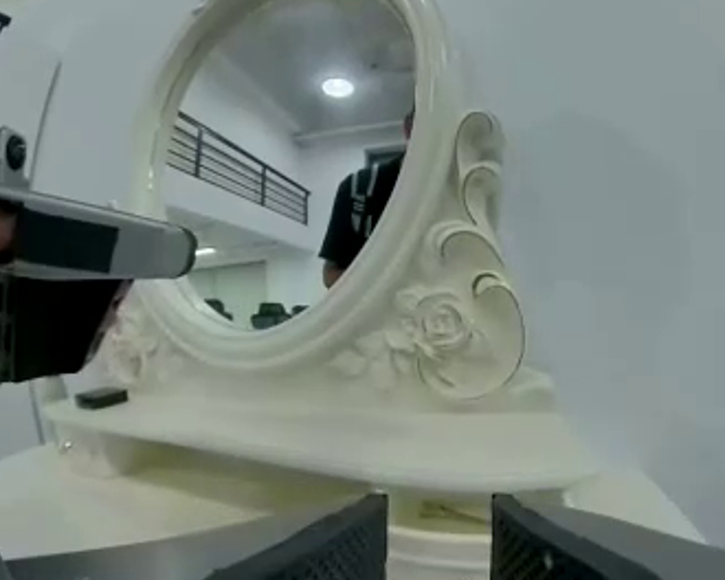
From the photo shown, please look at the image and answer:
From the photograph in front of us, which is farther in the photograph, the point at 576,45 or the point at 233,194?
the point at 233,194

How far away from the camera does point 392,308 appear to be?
35.0 centimetres

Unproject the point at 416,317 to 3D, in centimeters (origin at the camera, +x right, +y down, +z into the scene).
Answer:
(5.4, 2.7, 33.3)

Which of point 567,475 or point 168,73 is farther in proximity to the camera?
point 168,73

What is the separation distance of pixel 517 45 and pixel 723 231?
320mm

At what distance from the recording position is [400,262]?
0.336 meters

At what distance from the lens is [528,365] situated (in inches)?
11.81

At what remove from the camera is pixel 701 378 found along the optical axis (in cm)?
23.9

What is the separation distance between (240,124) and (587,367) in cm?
333.4

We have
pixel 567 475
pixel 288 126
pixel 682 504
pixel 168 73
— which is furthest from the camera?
pixel 288 126

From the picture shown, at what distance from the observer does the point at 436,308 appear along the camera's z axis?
317 mm

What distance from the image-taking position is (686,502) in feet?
0.750

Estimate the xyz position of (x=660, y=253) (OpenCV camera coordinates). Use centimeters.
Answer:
(30.7, -4.9, 26.6)

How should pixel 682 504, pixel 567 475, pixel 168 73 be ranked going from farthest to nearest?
1. pixel 168 73
2. pixel 682 504
3. pixel 567 475

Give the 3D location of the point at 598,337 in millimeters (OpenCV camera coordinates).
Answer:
(241, 43, 285)

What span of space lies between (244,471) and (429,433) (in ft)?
0.810

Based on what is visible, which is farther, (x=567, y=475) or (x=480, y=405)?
(x=480, y=405)

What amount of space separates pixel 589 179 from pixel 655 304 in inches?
5.94

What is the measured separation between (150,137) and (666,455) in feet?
2.869

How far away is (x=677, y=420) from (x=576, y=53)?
440mm

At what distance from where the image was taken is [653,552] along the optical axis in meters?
0.044

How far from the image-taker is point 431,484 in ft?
0.640

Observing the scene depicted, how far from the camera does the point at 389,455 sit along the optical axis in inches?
9.32
